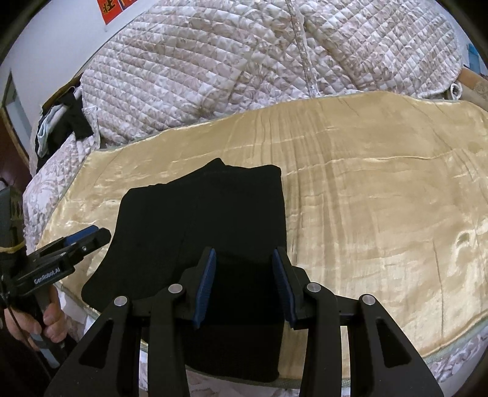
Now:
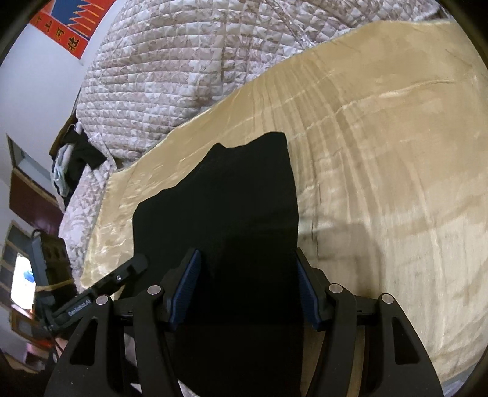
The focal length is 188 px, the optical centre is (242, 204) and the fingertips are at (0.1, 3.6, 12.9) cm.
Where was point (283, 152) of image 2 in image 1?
[278, 184]
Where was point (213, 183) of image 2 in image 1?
[213, 190]
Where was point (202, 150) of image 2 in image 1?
[199, 159]
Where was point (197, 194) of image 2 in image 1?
[196, 196]
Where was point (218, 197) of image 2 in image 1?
[216, 203]
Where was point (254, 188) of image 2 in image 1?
[249, 204]
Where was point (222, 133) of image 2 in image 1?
[220, 150]
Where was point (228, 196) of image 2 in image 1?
[226, 205]
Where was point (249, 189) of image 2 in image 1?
[245, 204]
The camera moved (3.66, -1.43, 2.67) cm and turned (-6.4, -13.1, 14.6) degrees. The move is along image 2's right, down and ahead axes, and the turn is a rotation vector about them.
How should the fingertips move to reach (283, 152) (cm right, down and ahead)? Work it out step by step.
Match in image 1: (278, 184)
Lens distortion: small
Corrected for the turn = (278, 184) rotated by (6.4, 13.1, -14.6) degrees = (317, 145)
Disparity in x = 317 − 283 = 34 px
Pixels from centre = 317 − 242 = 75 px
Depth = (focal length × move right − pixels from centre × move ahead) ÷ disparity = (188 × 3.66 − 75 × 2.67) ÷ 34 = (688.08 − 200.25) ÷ 34 = 487.83 ÷ 34 = 14.3 cm
Right of the camera ≈ 3.3 cm
Down from the camera ≈ -4.1 cm
Offset = (right, down, depth) − fingertips = (3.3, -4.1, 14.3) − (0.1, 3.6, 12.9) = (3.2, -7.7, 1.4) cm
Between the fingers? no
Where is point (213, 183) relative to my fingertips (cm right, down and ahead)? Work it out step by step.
Match in image 1: (213, 190)
Lens distortion: small
Corrected for the turn = (213, 190) rotated by (6.4, 13.1, -14.6) degrees = (250, 171)
Disparity in x = 250 − 213 = 37 px
Pixels from centre = 250 − 242 = 8 px
Depth = (focal length × move right − pixels from centre × move ahead) ÷ disparity = (188 × 3.66 − 8 × 2.67) ÷ 37 = (688.08 − 21.36) ÷ 37 = 666.72 ÷ 37 = 18.0 cm
Right of the camera = (x − centre x) × depth ÷ focal length = (213 − 242) × 18.0 ÷ 188 = -2.8 cm
Down from the camera = (y − centre y) × depth ÷ focal length = (183 − 204) × 18.0 ÷ 188 = -2.0 cm
Offset = (right, down, depth) − fingertips = (-2.8, -2.0, 18.0) − (0.1, 3.6, 12.9) = (-2.9, -5.6, 5.1) cm
Between the fingers? no
